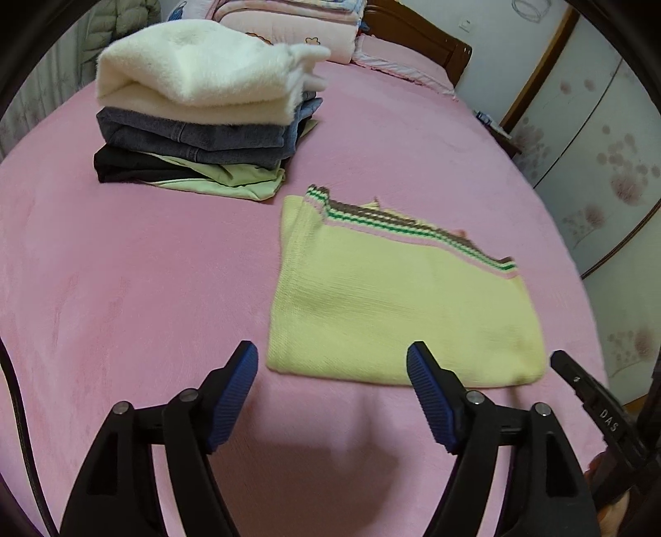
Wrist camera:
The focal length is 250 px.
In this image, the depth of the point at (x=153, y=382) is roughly 0.157 m.
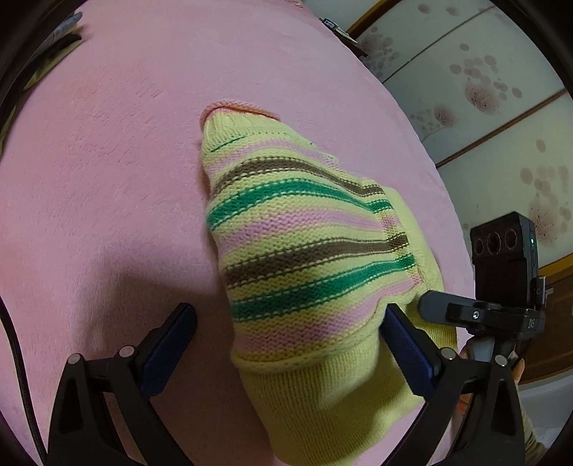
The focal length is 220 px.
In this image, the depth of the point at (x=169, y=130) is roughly 0.167 m.
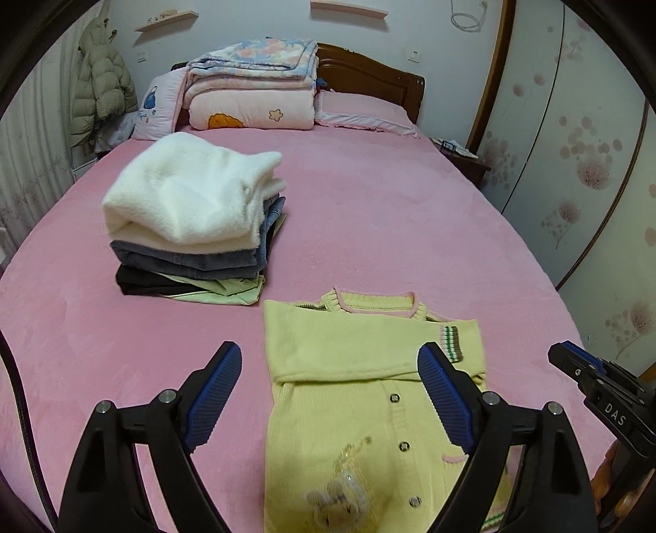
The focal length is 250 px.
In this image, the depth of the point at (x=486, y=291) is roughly 0.459 m.
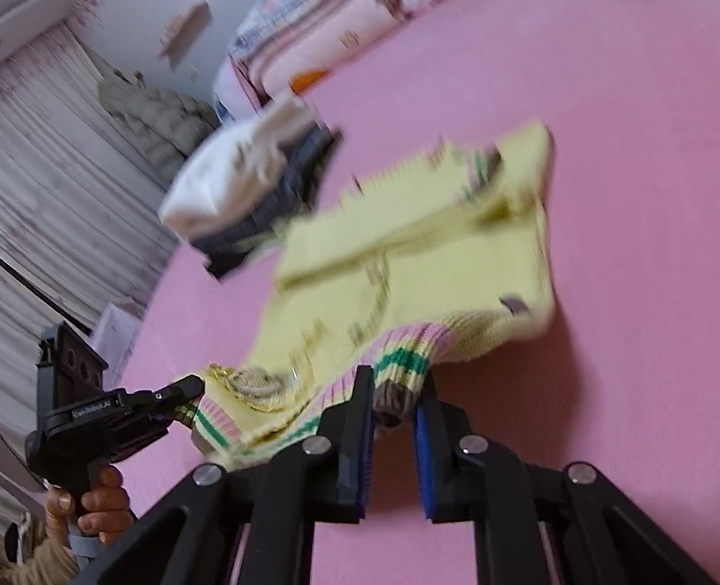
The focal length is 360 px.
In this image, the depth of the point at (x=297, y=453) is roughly 0.078 m.
